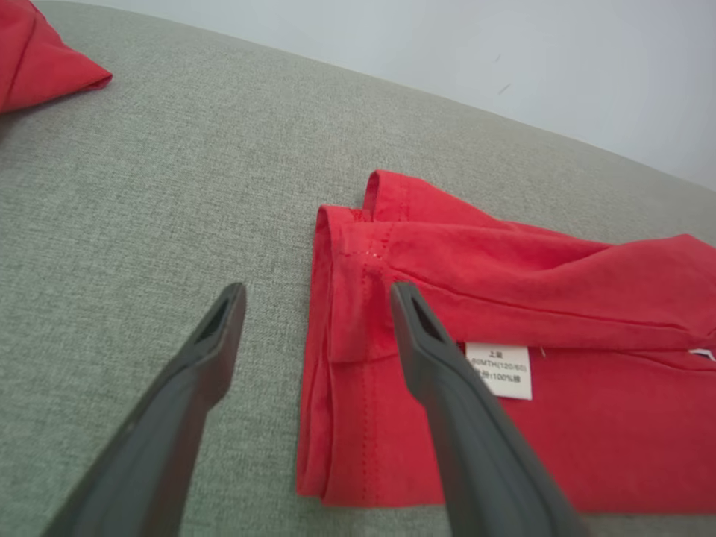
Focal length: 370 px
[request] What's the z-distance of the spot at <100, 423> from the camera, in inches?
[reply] approximately 4.0 inches
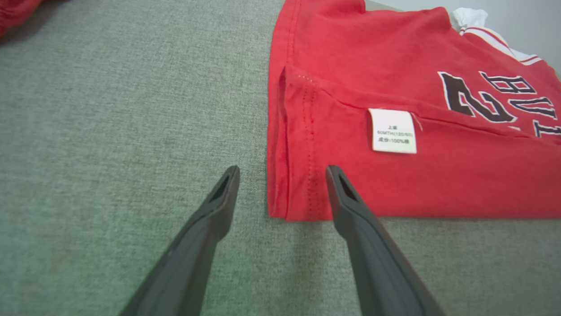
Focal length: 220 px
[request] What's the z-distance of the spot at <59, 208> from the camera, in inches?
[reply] approximately 3.5 inches
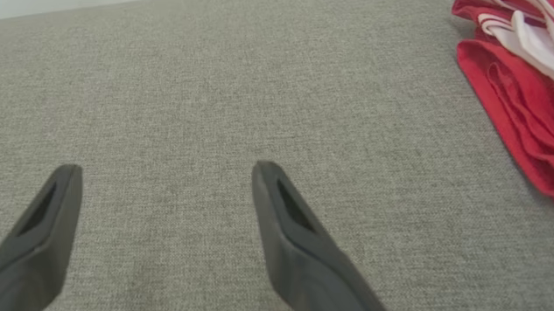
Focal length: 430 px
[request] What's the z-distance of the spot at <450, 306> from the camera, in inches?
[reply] approximately 6.2 inches
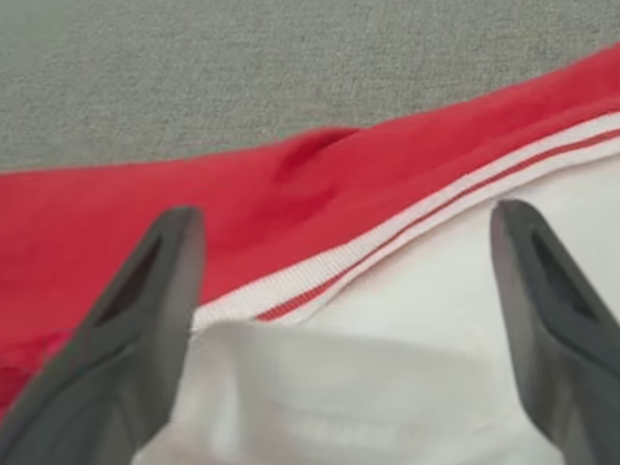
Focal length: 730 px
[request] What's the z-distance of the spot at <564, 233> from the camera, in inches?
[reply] approximately 5.7 inches
